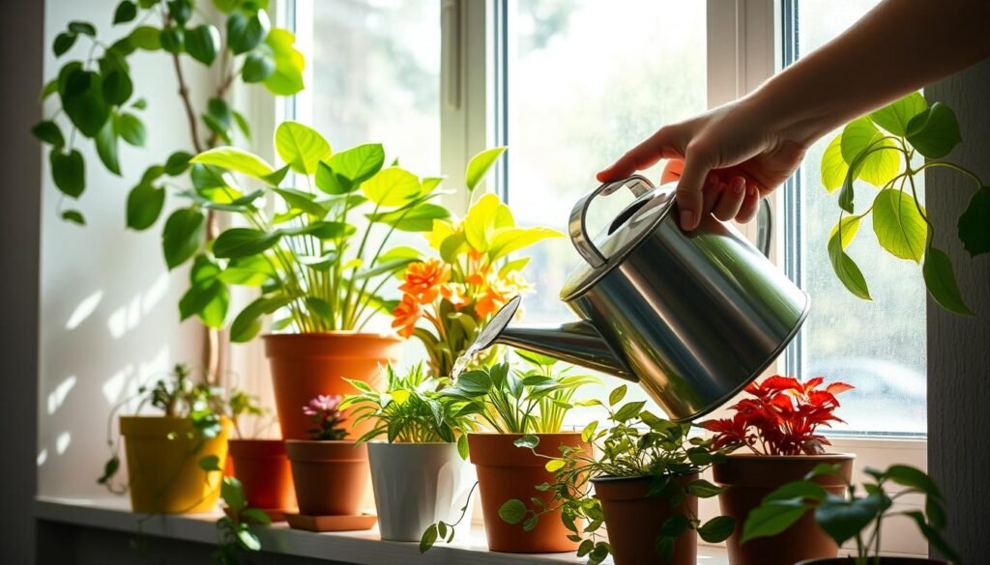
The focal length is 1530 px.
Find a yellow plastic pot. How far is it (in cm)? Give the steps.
Location: (171, 465)
Edge pixels: (123, 416), (215, 509)
Size in the image = √((215 - 123)² + (509 - 416)²) = 131 px
Actual size ≈ 15.8 cm
Depth = focal length × actual size / size in the image = 1530 × 15.8 / 131 = 184.5 cm
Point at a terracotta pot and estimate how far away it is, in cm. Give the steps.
Location: (323, 371)
Edge pixels: (276, 393), (397, 337)
Size in the image = √((397 - 276)² + (393 - 337)²) = 133 px
Actual size ≈ 15.2 cm
Depth = focal length × actual size / size in the image = 1530 × 15.2 / 133 = 174.9 cm
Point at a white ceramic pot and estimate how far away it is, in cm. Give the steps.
Location: (418, 487)
Edge pixels: (374, 497), (473, 473)
Size in the image = √((473 - 374)² + (497 - 473)²) = 102 px
Actual size ≈ 10.3 cm
Depth = focal length × actual size / size in the image = 1530 × 10.3 / 102 = 154.5 cm
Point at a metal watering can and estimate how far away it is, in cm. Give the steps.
Location: (667, 303)
Edge pixels: (516, 296), (804, 315)
Size in the image = √((804 - 516)² + (315 - 296)²) = 289 px
Actual size ≈ 23.8 cm
Depth = focal length × actual size / size in the image = 1530 × 23.8 / 289 = 126.0 cm
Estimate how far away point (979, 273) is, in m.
1.291
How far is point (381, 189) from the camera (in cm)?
171.4
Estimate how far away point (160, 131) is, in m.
2.126
